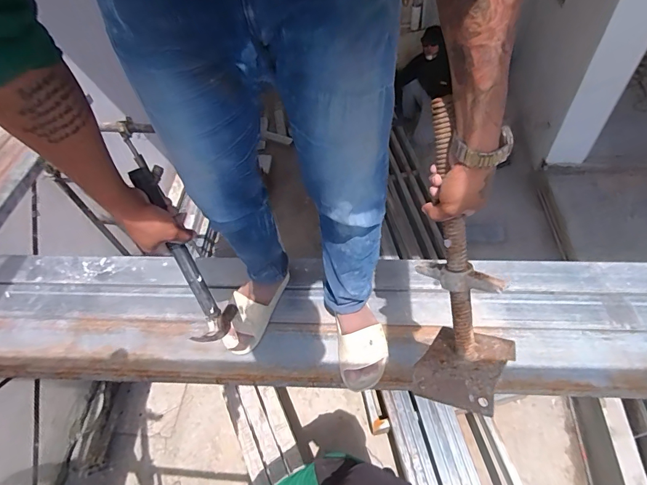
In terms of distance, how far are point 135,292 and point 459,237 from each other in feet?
3.131

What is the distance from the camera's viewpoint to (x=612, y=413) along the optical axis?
2.085 metres

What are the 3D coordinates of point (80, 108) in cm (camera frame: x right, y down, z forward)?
(-27.8, -15.5, 47.3)

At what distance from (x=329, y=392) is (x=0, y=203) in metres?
2.027

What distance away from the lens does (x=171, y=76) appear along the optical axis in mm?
513

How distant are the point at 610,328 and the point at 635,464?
5.401ft

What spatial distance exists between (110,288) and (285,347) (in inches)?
21.96

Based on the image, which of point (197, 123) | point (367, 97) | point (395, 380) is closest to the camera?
point (367, 97)

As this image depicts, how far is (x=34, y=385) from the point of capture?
211.4 cm

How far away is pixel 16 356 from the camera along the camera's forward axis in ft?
3.449

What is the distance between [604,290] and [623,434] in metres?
1.620

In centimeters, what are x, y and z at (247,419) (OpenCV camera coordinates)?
(-38.4, 90.7, 205.1)

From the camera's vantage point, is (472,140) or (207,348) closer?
(472,140)

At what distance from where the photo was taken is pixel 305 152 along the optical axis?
59.5cm

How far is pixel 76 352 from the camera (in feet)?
3.415

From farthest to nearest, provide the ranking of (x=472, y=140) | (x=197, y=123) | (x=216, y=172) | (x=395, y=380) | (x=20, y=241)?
(x=20, y=241) > (x=395, y=380) > (x=216, y=172) > (x=197, y=123) > (x=472, y=140)

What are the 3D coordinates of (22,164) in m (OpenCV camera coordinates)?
(-1.181, -0.309, 1.632)

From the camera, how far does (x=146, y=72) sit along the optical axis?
1.685ft

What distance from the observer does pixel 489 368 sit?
580 mm

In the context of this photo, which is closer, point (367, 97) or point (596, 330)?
point (367, 97)

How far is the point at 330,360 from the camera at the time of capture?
0.967 meters

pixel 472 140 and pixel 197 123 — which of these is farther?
pixel 197 123

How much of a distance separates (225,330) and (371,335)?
1.176ft
